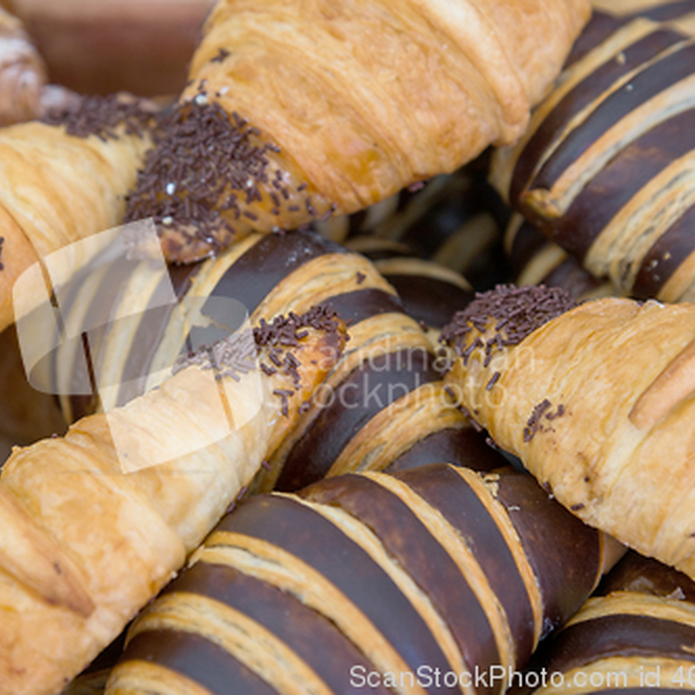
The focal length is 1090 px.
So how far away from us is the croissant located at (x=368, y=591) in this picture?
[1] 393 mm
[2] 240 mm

2

